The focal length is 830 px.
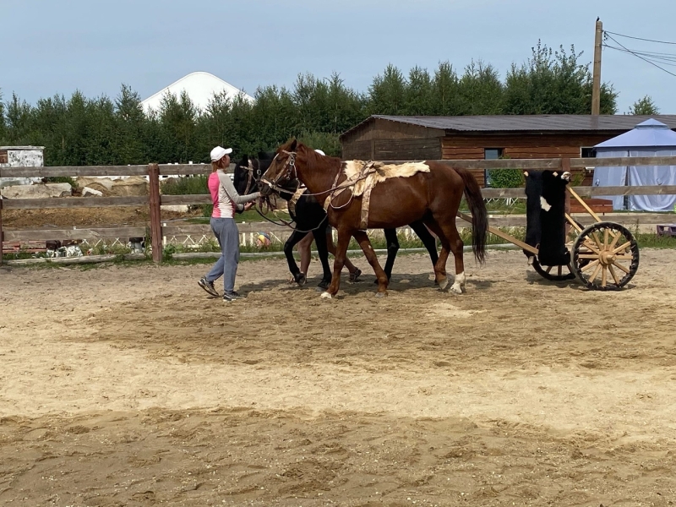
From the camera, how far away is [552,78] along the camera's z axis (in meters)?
47.7

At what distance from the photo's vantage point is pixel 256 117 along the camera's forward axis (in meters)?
44.3

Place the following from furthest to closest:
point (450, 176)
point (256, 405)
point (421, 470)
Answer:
point (450, 176) > point (256, 405) > point (421, 470)

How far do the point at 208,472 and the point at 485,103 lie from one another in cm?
4663

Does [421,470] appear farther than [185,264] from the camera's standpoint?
No

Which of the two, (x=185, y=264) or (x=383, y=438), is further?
(x=185, y=264)

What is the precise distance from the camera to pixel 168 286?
11.4 metres

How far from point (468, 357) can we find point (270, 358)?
1663 mm

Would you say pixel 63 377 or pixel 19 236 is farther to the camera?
pixel 19 236

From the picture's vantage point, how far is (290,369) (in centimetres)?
668

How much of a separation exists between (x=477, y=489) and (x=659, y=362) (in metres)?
3.17

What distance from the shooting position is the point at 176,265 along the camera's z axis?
13555 millimetres

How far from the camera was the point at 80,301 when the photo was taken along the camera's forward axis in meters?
10.3

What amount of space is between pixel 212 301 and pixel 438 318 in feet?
9.55

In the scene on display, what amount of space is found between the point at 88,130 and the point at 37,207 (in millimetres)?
31633

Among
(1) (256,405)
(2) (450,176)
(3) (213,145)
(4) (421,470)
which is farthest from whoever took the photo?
(3) (213,145)

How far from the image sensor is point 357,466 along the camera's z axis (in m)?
4.43

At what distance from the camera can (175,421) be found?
17.6 feet

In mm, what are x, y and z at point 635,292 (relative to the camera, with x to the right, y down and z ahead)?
(3590, 475, 10062)

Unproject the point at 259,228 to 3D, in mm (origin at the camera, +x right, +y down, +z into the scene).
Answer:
(-1291, -412, 13750)

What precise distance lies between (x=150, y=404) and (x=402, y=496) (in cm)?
238

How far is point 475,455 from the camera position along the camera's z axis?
456cm

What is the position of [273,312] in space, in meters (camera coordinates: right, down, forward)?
(-0.72, 0.65, 9.27)
